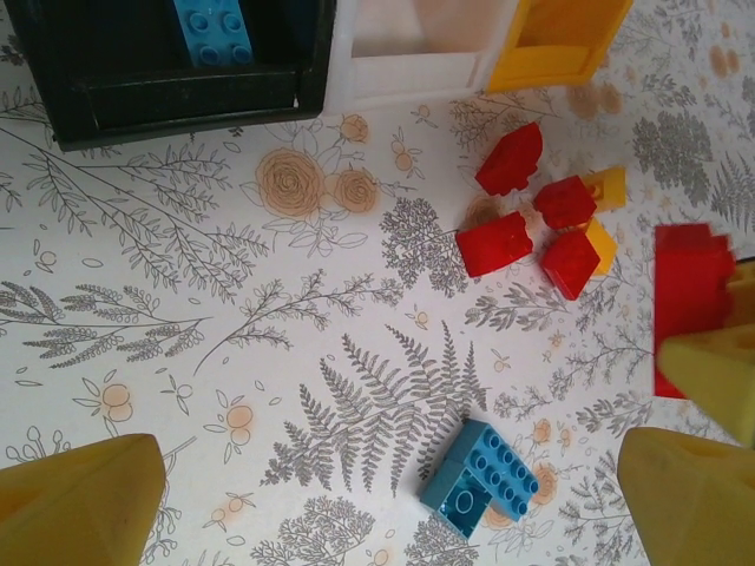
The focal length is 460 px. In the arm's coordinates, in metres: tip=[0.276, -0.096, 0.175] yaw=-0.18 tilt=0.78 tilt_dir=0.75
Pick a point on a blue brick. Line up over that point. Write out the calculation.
Blue brick: at (214, 26)
Spot straight below the gripper: (225, 394)
Offset right in the picture ≈ -0.018 m
Offset up in the picture ≈ 0.180 m
Picture right, in the arm's axes = (cos(yaw), sin(yaw)) = (cos(-0.18), sin(-0.18)) = (0.984, -0.179)
Picture up, in the arm's axes = (-sin(yaw), cos(yaw)) = (0.179, 0.984)
Move = offset right × picture right + offset up × picture up = -0.018 × (0.984, -0.179) + 0.180 × (0.179, 0.984) = (0.015, 0.180) m
New position = tip + move = (0.276, -0.096) + (0.015, 0.180) = (0.291, 0.084) m
Length of the move = √(0.015² + 0.180²) = 0.181 m
Lined up before moving (within 0.02 m)? 0.181 ≥ 0.02, so no
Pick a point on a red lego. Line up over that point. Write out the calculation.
Red lego: at (507, 170)
Spot straight below the gripper: (225, 394)
Offset right in the picture ≈ 0.173 m
Offset up in the picture ≈ 0.140 m
Picture right, in the arm's axes = (cos(yaw), sin(yaw)) = (cos(-0.18), sin(-0.18)) = (0.984, -0.179)
Picture up, in the arm's axes = (-sin(yaw), cos(yaw)) = (0.179, 0.984)
Move = offset right × picture right + offset up × picture up = 0.173 × (0.984, -0.179) + 0.140 × (0.179, 0.984) = (0.195, 0.107) m
New position = tip + move = (0.276, -0.096) + (0.195, 0.107) = (0.471, 0.011) m
Length of the move = √(0.195² + 0.107²) = 0.222 m
Lined up before moving (within 0.02 m)? 0.222 ≥ 0.02, so no
